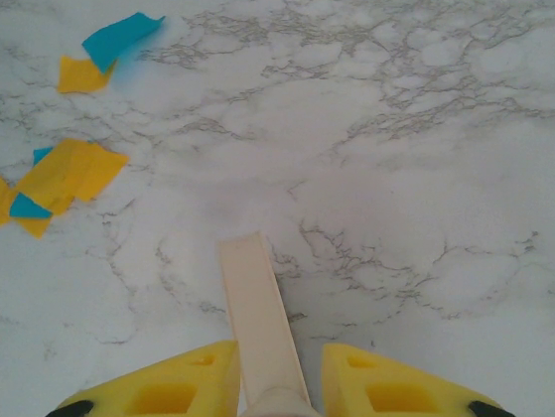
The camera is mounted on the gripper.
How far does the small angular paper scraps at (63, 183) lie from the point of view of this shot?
About 12.0 inches.
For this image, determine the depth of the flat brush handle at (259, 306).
Close to 6.5 inches.
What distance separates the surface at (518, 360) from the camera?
Roughly 8.5 inches.
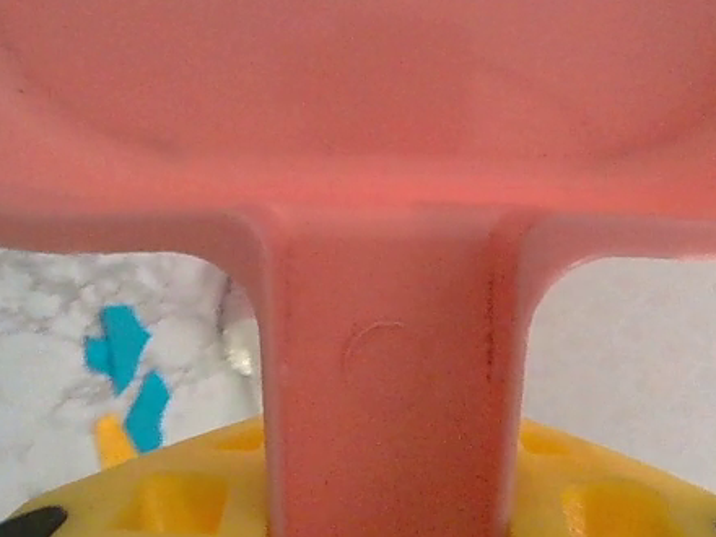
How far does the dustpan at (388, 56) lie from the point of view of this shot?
About 3.4 inches.
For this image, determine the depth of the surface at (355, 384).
Close to 2.6 inches.
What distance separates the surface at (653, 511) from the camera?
Roughly 2.8 inches.
